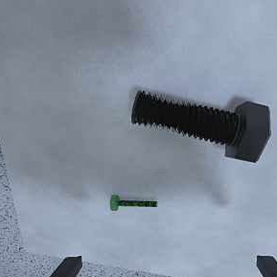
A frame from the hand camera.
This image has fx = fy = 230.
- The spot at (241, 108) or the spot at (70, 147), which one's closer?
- Going with the spot at (241, 108).
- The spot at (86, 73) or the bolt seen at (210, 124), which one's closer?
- Going with the bolt seen at (210, 124).
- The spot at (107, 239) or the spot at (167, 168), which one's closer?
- Going with the spot at (167, 168).
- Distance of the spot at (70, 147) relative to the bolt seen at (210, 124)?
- Close to 10.1 centimeters.
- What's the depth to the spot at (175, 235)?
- Roughly 19.8 centimeters from the viewpoint.
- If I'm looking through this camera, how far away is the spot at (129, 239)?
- It's 21.0 centimeters away.
